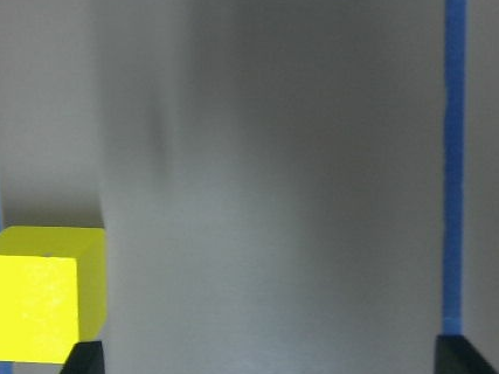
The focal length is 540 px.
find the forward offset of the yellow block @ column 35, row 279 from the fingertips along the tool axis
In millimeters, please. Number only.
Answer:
77
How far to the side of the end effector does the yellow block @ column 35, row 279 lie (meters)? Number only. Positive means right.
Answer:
-0.096
